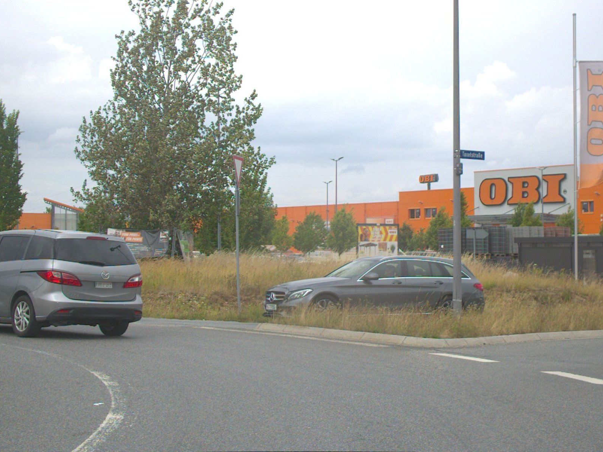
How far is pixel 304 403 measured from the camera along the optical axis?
1159 cm

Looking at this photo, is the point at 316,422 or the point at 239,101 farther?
the point at 239,101

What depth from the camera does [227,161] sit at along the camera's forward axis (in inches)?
1826

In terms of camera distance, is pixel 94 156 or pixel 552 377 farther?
pixel 94 156

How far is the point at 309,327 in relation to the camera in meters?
22.0

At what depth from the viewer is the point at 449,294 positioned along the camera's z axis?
85.8ft

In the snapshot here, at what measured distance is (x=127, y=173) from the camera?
4421 centimetres

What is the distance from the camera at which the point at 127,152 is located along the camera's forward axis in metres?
44.5

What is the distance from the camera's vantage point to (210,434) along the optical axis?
9.79 metres

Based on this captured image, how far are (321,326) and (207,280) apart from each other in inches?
457

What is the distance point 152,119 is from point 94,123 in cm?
292

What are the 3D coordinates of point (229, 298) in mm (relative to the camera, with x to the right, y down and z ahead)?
(-1788, 1792, 32087)

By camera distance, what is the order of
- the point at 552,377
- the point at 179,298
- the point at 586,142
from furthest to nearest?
the point at 586,142 → the point at 179,298 → the point at 552,377

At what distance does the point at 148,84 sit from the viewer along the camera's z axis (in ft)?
148

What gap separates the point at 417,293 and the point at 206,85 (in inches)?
857

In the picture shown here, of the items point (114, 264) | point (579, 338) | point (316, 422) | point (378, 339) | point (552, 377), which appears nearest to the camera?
point (316, 422)

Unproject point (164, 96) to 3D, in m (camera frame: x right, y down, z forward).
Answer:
(-4.85, -4.55, 45.79)

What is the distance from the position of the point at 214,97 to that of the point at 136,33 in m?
3.91

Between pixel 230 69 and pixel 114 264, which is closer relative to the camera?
pixel 114 264

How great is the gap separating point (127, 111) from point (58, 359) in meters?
29.9

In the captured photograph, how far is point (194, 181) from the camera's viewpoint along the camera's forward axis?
4434cm

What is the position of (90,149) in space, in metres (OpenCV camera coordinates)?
(-7.50, -2.70, 45.87)

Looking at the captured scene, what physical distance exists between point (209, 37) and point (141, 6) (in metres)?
2.74
